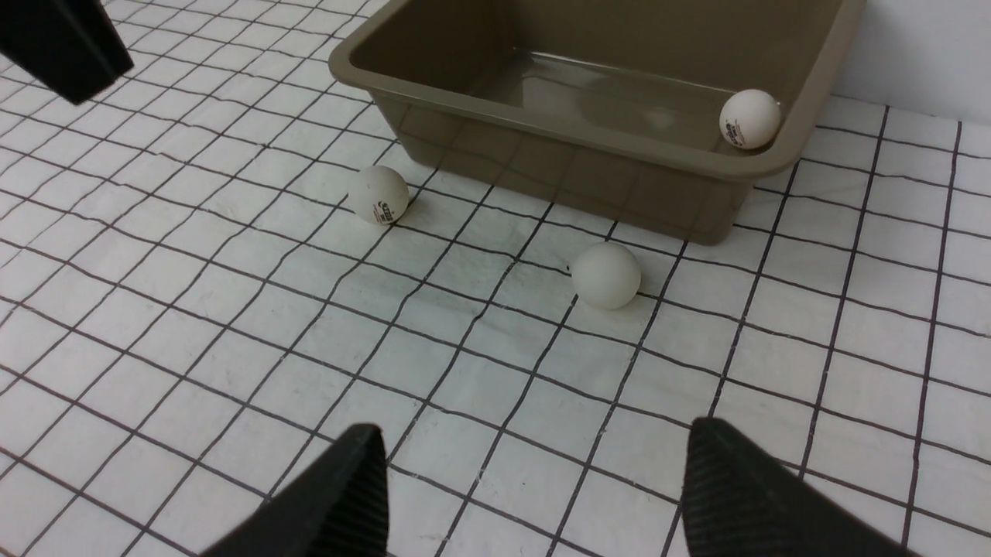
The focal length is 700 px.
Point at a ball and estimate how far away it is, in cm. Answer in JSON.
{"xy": [604, 268], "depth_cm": 39.7}
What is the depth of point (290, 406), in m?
0.396
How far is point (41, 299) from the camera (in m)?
0.475
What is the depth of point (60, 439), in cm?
39.9
